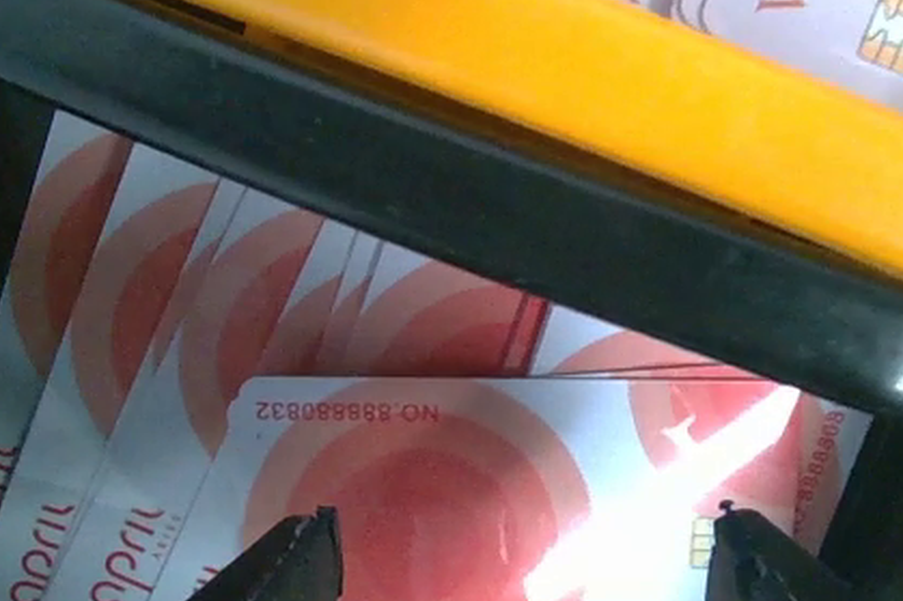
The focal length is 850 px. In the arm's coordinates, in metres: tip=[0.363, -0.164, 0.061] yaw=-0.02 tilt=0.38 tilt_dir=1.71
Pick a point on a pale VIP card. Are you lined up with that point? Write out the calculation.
Pale VIP card: pixel (80, 158)
Where the gripper would land: (537, 467)
Offset right in the image ≈ -0.070 m
Offset up in the image ≈ 0.050 m
Image right, in the arm's axes = (cos(yaw), sin(yaw)) = (cos(-0.02), sin(-0.02)) = (1.000, -0.020)
Image up, in the arm's axes = (-sin(yaw), cos(yaw)) = (0.020, 1.000)
Move = offset right * image right + offset up * image up = -0.070 * (1.000, -0.020) + 0.050 * (0.020, 1.000) = (-0.069, 0.051) m
Goal = tip + move = (0.363, -0.164) + (-0.069, 0.051) = (0.294, -0.113) m
Length of the move = sqrt((-0.069)^2 + 0.051^2) = 0.086 m
Lined up (within 0.02 m)? 0.086 >= 0.02, so no
